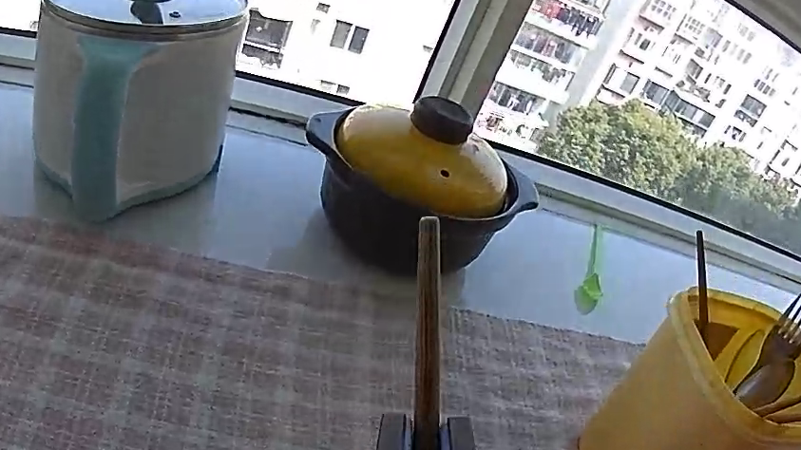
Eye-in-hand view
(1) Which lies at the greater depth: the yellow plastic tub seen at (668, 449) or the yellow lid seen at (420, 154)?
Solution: The yellow lid, by depth.
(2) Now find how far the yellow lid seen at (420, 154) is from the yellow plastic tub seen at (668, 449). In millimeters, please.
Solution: Around 268 mm.
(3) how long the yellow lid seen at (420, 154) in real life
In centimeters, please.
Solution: close to 14.0 cm
